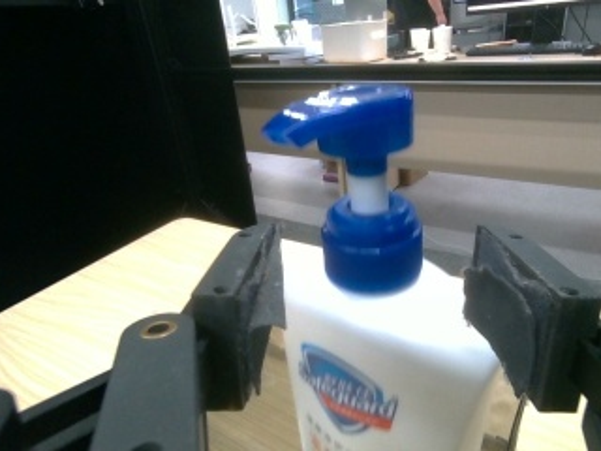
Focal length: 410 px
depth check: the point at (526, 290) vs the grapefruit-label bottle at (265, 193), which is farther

No grapefruit-label bottle in view, so I can't say.

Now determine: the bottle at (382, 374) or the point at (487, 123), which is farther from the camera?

I'd go with the point at (487, 123).

